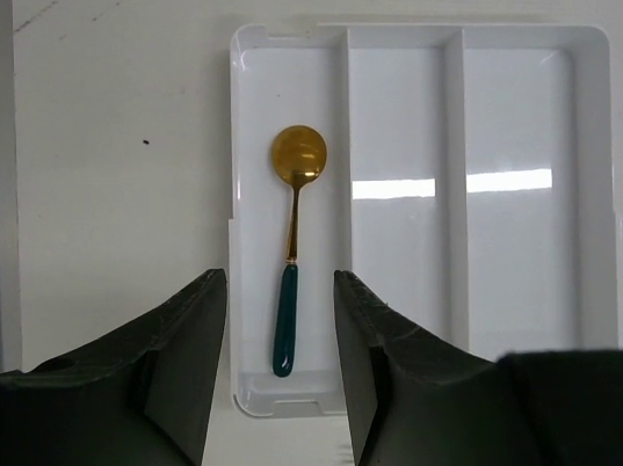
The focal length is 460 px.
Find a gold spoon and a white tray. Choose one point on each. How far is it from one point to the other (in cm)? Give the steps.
Gold spoon: pixel (299, 148), depth ≈ 32.7 cm
White tray: pixel (462, 195), depth ≈ 33.8 cm
Offset in the image plane ≈ 12.6 cm
Depth offset = 33.8 - 32.7 = 1.1 cm
Distance = √(offset in the image plane² + depth offset²) = √(12.6² + 1.1²) = 12.6 cm
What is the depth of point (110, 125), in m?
0.34
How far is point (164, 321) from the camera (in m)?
0.10
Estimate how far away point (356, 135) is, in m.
0.34
